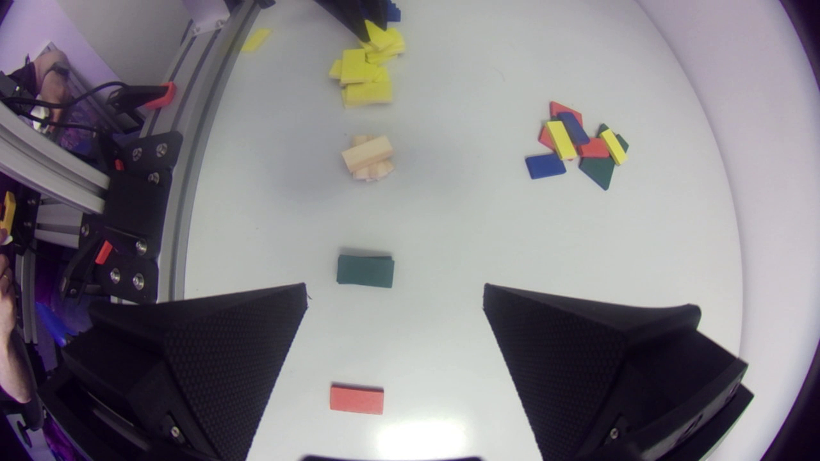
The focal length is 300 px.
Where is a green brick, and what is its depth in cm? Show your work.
Location: (362, 271)
Edge pixels: (338, 268), (393, 272)
Size in the image = √((393 − 338)² + (272 − 268)²) = 55 px
Actual size ≈ 4.1 cm
Depth = focal length × actual size / size in the image = 300 × 4.1 / 55 = 22.4 cm
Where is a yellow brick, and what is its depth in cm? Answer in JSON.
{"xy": [565, 149], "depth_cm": 25.2}
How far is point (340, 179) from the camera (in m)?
0.245
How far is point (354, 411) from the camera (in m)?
0.191
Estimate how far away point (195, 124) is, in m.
0.224
